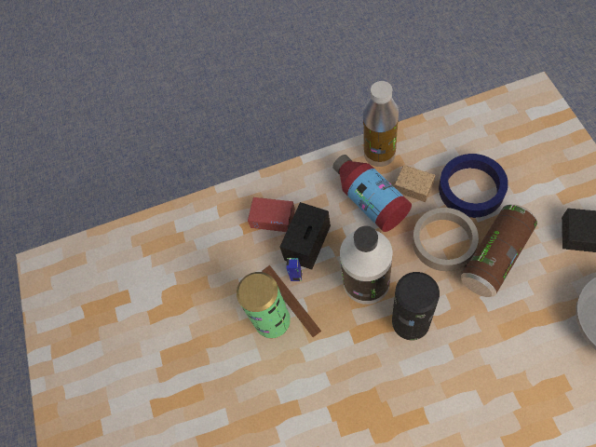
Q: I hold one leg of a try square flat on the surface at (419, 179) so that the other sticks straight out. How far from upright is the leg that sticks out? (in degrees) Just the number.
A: 0
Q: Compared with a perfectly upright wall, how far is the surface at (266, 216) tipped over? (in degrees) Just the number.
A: 90
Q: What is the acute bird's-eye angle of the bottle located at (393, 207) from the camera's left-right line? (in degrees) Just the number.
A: 52
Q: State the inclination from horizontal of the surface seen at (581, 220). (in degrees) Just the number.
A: 0
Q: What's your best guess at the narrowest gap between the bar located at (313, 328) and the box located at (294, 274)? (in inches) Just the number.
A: 0.4
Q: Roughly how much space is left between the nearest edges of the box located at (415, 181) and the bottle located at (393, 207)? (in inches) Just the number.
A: 0.4
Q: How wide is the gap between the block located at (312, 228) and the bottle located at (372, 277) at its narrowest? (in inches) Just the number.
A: 1.9
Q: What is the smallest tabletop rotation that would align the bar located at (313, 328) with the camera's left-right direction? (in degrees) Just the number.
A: 54
